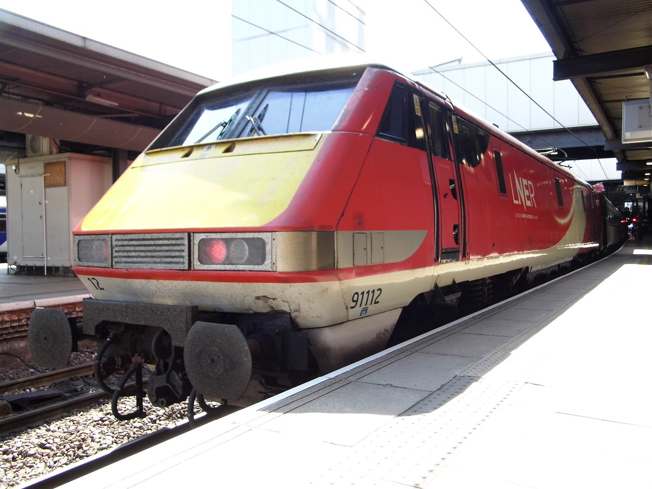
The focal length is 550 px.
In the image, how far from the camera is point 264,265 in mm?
3234

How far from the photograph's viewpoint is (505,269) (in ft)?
22.9

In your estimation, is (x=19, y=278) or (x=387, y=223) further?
(x=19, y=278)

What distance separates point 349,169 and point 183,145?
5.03 ft

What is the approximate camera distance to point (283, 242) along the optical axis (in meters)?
3.17

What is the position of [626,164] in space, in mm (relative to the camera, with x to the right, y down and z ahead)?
(15755, -4177, 28969)

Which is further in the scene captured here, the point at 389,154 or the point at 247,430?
the point at 389,154

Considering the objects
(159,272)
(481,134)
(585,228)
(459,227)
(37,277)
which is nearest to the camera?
(159,272)

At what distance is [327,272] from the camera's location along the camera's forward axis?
3.31 metres

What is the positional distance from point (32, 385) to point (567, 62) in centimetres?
1283

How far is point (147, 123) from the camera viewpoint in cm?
1244

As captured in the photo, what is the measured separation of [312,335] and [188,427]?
4.79 feet

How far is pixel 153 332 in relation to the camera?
384 cm

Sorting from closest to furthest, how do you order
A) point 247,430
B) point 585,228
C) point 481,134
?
1. point 247,430
2. point 481,134
3. point 585,228

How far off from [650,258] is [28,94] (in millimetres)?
19010

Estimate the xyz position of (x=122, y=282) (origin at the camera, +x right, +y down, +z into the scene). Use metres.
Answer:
(-1.43, 0.27, 3.87)

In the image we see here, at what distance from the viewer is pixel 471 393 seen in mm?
3311

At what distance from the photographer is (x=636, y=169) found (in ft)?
94.6

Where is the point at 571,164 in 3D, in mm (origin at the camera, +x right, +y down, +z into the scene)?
(15945, -5208, 35906)

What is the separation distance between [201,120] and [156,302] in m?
1.73

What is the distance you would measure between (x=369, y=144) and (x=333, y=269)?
96cm

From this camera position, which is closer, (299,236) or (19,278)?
(299,236)

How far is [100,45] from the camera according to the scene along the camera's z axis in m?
8.45
